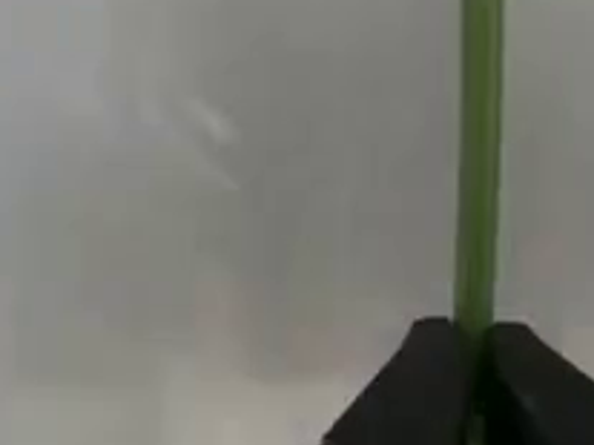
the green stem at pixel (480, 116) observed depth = 12.0 centimeters
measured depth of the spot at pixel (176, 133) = 12.4 centimeters
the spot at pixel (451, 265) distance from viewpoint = 12.5 centimeters
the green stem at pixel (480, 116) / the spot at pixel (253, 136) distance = 3.0 centimeters
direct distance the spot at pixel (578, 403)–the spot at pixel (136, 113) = 6.9 centimeters
